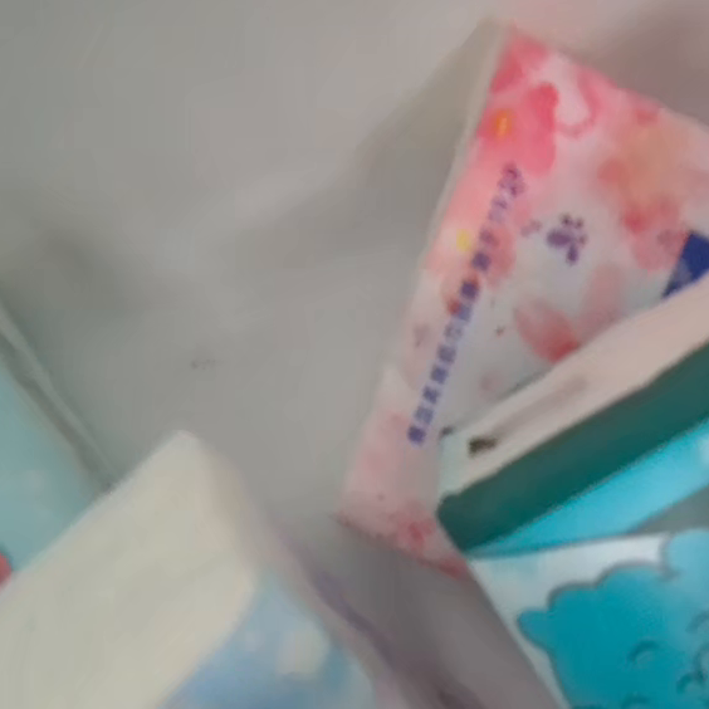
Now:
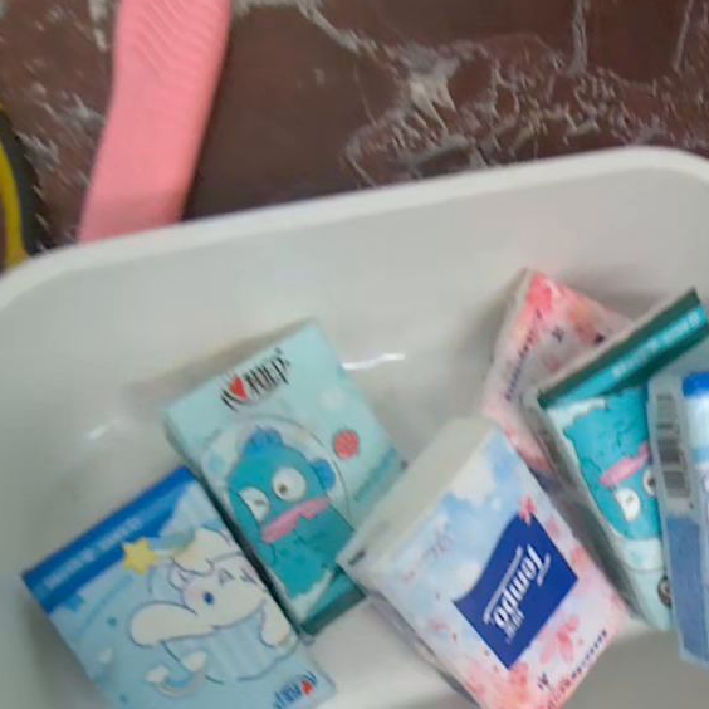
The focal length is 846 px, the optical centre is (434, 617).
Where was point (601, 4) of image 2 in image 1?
out of view
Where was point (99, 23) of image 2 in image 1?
out of view
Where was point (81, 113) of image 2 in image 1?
out of view
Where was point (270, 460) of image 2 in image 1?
out of view
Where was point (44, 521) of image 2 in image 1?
out of view
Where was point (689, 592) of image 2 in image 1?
out of view
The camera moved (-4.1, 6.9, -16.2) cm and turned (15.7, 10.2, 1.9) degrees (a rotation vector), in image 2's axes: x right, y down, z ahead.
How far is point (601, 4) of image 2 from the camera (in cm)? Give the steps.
In image 1: out of view, so can't triangulate
Estimated depth ≈ 32.5 cm
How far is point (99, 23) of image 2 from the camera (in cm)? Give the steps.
In image 1: out of view, so can't triangulate
Estimated depth ≈ 28.4 cm
